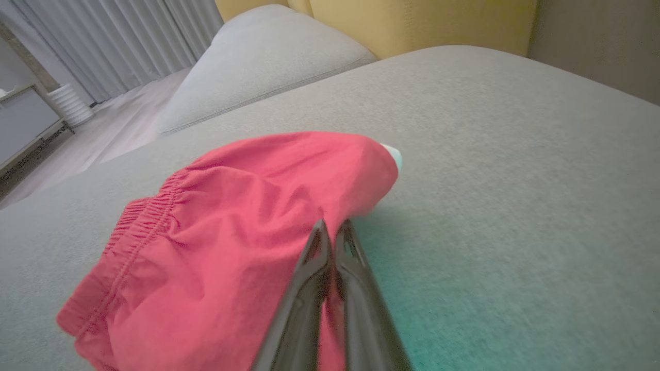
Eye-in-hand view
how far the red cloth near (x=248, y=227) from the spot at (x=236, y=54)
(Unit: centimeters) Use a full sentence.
Taking depth into account, the red cloth near (x=248, y=227) and the spot at (x=236, y=54) are 82.8 centimeters apart.
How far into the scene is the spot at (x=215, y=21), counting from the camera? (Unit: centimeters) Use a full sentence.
The depth of the spot at (x=215, y=21) is 291.5 centimeters.
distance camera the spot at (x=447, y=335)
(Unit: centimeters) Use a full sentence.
Relative to the camera, the spot at (x=447, y=335) sits at a depth of 11.6 centimeters.
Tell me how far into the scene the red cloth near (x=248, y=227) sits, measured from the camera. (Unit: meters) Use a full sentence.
The z-distance from the camera to the red cloth near (x=248, y=227) is 0.117 meters.
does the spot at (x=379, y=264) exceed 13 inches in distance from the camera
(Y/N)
N
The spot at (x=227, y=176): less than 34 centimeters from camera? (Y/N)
Y
